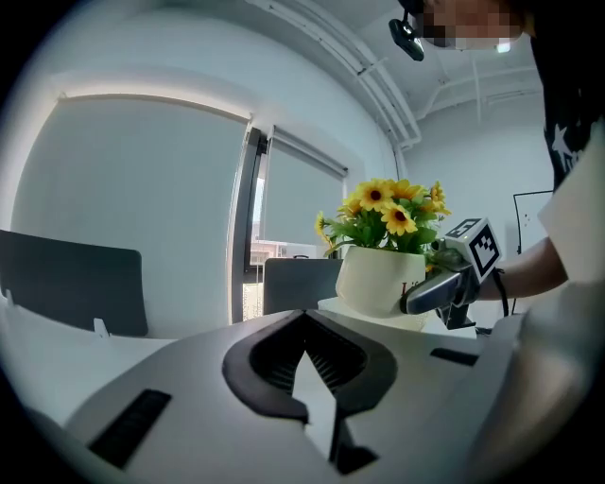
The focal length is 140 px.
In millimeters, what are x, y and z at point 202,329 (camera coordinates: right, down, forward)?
(-395, 349, 443)

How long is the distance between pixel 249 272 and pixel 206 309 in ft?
0.899

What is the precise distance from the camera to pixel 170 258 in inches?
15.76

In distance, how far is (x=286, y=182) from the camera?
30.60 inches

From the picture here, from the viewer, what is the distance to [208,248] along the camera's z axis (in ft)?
1.600

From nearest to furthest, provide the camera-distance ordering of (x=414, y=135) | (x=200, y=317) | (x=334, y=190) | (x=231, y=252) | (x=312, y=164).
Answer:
1. (x=200, y=317)
2. (x=231, y=252)
3. (x=312, y=164)
4. (x=334, y=190)
5. (x=414, y=135)

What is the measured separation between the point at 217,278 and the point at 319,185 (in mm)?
825

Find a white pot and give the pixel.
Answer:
(373, 279)

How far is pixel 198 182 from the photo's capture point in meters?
0.463

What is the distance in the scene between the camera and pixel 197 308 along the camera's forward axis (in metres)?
0.442

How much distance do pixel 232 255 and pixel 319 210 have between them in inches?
23.56

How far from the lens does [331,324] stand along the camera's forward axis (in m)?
0.080

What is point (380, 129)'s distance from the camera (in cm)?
148.2

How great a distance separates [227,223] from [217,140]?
38.6 cm

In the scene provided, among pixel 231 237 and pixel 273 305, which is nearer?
pixel 273 305

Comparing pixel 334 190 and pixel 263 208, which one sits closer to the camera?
pixel 263 208

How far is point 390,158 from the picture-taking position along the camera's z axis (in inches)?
61.20

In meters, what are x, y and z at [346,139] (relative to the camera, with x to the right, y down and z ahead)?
(0.316, -0.739, 0.883)
